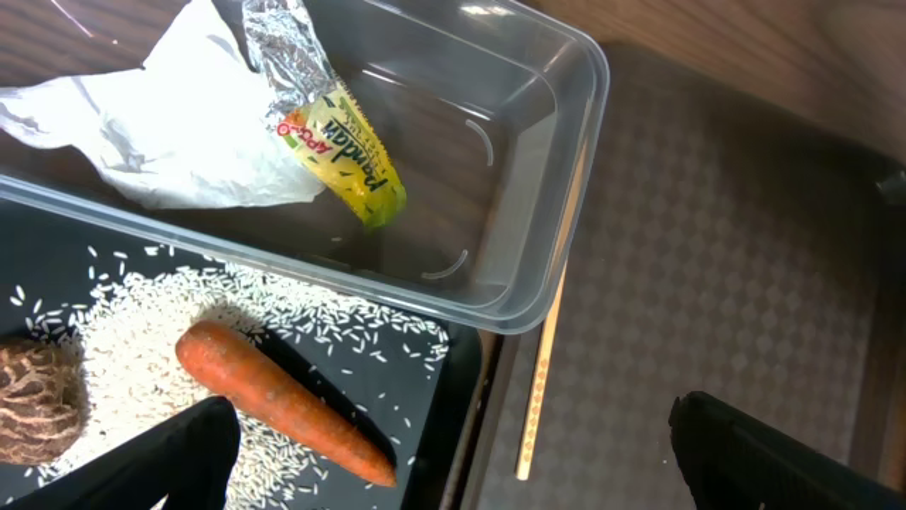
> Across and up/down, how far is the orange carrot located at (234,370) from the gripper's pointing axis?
Left 107 mm, down 74 mm.
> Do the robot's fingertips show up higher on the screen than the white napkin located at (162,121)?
No.
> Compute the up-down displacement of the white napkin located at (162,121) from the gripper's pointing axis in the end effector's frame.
Up 32 mm.
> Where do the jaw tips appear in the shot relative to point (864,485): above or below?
Above.
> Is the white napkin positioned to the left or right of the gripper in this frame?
Left.
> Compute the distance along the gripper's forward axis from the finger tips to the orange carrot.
103 mm.
